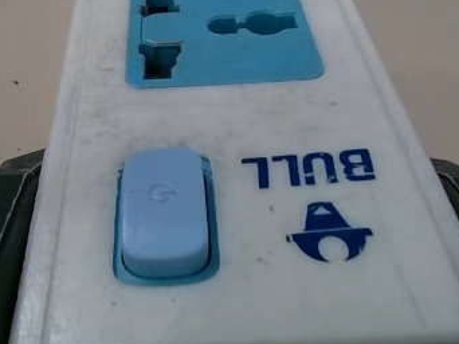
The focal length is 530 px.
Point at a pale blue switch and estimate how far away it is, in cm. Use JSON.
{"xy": [164, 227], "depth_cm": 6.2}
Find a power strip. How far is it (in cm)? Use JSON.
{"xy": [247, 231], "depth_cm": 6.5}
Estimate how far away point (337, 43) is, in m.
0.089
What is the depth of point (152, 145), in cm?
7.4
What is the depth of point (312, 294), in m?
0.060
